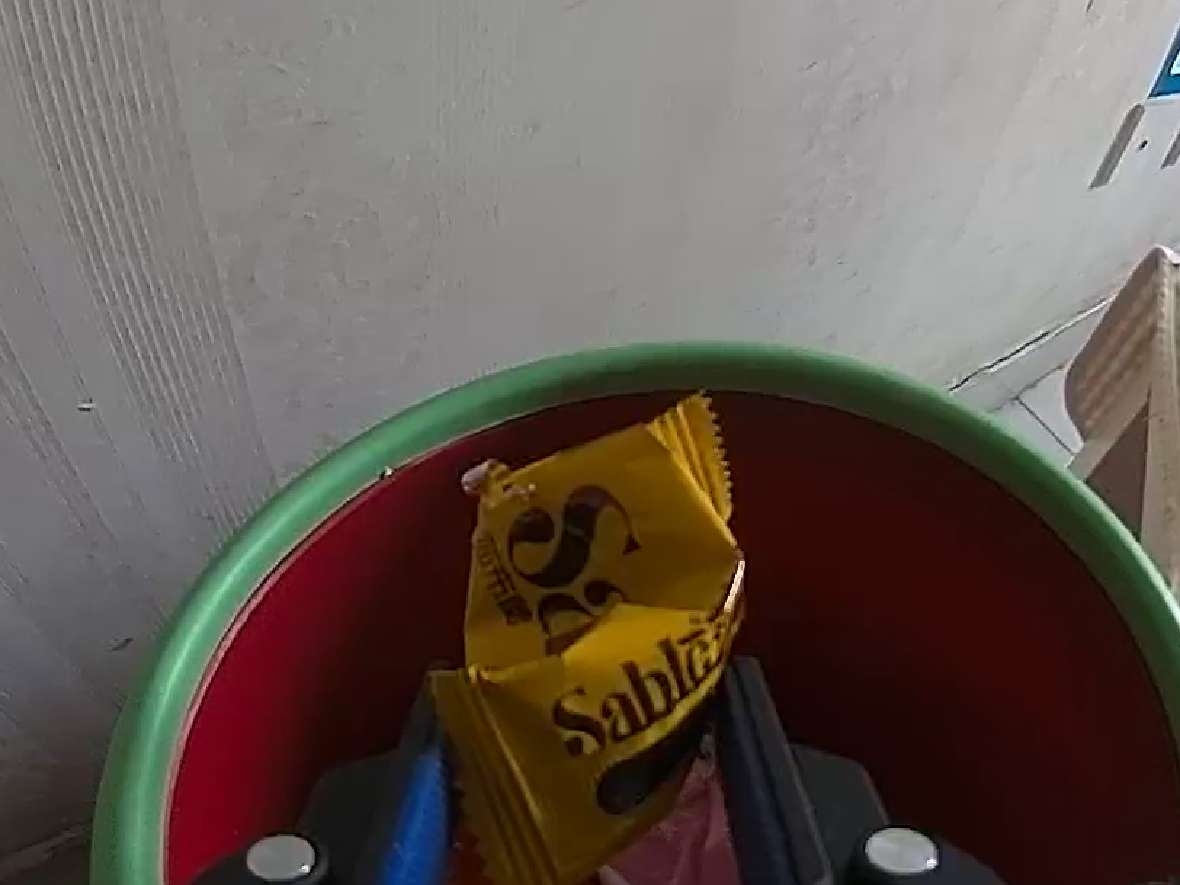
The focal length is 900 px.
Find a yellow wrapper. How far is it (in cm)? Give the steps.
Location: (603, 608)
Opposite edges: (436, 703), (735, 624)
Apparent size = sqrt((735 - 436)^2 + (703 - 624)^2) = 309 px
Real size ≈ 3.9 cm
Depth = focal length * real size / apparent size = 900 * 3.9 / 309 = 11.4 cm
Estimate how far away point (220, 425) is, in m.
0.32
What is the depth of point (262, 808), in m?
0.20
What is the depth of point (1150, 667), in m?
0.19
